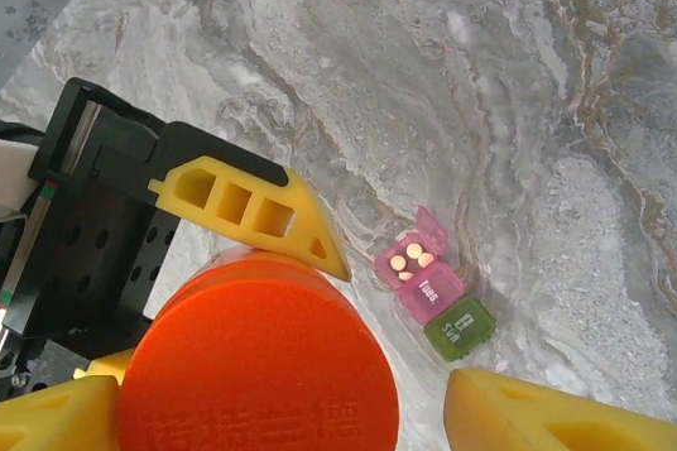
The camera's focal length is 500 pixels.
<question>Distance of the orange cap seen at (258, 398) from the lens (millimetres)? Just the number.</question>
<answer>83</answer>
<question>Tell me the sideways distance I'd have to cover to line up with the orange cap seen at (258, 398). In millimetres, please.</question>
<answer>4 left</answer>
